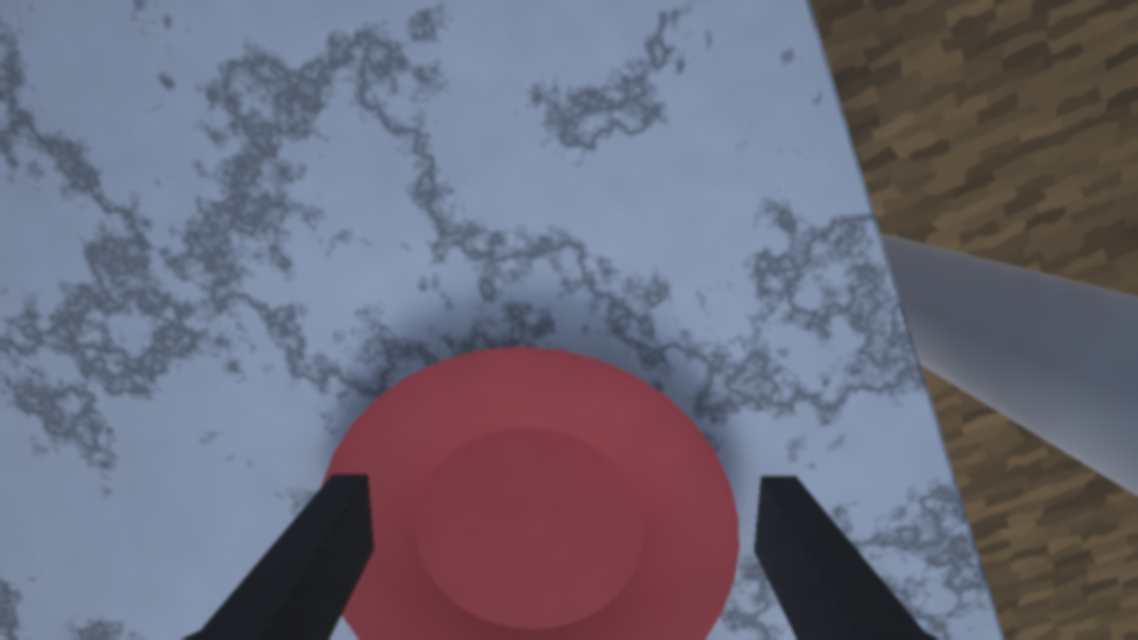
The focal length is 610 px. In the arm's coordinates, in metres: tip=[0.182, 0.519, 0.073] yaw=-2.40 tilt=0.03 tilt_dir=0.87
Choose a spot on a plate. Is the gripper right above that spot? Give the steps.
Plate: pixel (537, 505)
Going straight down, the gripper lands at: (572, 359)
Offset right in the image ~ -0.013 m
Offset up in the image ~ -0.065 m
Image right, in the arm's axes = (cos(yaw), sin(yaw)) = (cos(-2.40), sin(-2.40)) = (-0.737, -0.675)
Image up, in the arm's axes = (-sin(yaw), cos(yaw)) = (0.675, -0.737)
Move = offset right * image right + offset up * image up = -0.013 * (-0.737, -0.675) + (-0.065) * (0.675, -0.737) = (-0.034, 0.057) m
Goal = tip + move = (0.182, 0.519) + (-0.034, 0.057) = (0.148, 0.576) m
Distance to move = sqrt((-0.034)**2 + 0.057**2) = 0.066 m
Lined up (within 0.02 m)? 0.066 >= 0.02, so no
